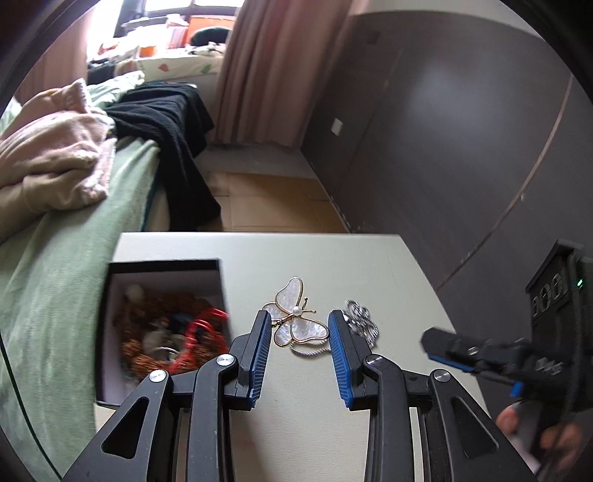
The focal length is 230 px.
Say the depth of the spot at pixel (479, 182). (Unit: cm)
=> 47.7
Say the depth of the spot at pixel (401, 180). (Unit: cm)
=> 77.3
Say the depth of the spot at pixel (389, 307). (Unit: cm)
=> 27.3
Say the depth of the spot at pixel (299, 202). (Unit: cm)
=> 116.5
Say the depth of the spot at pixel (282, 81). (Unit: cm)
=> 112.5
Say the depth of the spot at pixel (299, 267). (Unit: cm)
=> 27.7
